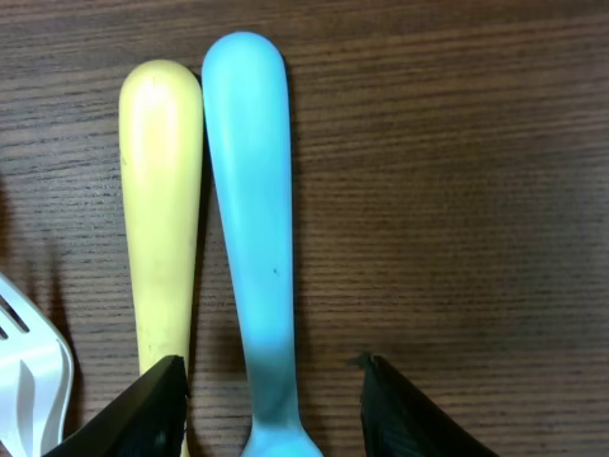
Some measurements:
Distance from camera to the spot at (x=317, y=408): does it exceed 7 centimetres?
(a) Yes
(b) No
a
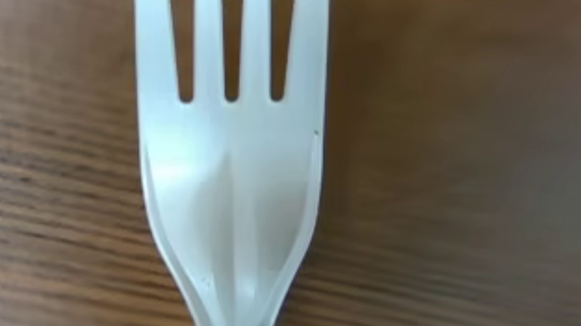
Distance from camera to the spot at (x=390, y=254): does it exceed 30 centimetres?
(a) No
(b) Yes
a
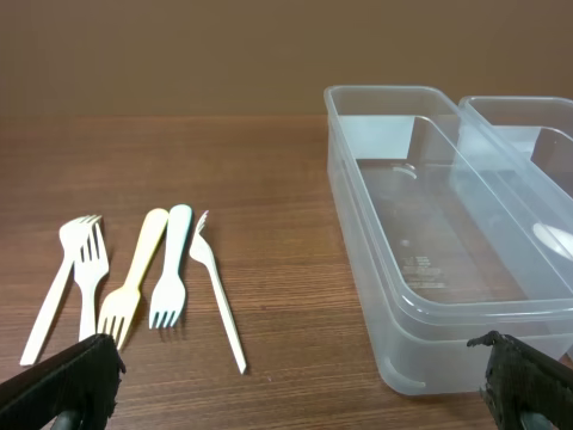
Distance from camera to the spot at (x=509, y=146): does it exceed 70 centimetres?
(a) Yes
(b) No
b
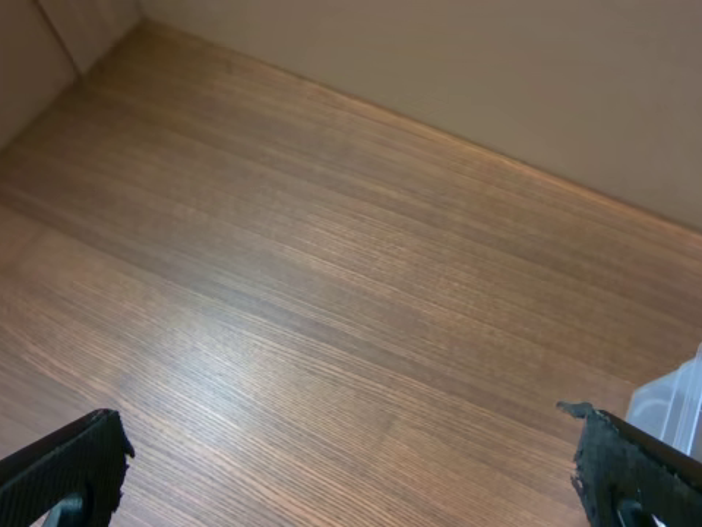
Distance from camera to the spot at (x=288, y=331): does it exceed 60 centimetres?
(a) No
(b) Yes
a
